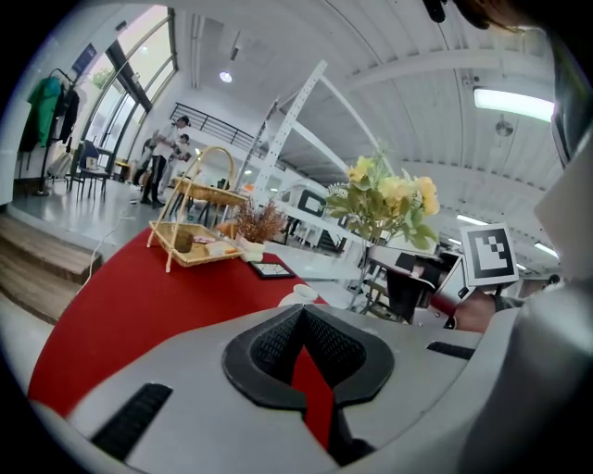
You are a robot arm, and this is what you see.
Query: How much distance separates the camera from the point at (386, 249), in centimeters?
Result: 17.7 centimeters
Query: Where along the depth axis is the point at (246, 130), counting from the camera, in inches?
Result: 172.4 inches
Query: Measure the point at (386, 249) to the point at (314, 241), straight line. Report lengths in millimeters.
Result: 3871 millimeters
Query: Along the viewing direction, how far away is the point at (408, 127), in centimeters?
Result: 142.5 centimeters
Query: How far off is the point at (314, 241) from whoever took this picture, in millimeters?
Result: 4034 millimeters
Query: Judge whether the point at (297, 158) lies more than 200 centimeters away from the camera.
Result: No
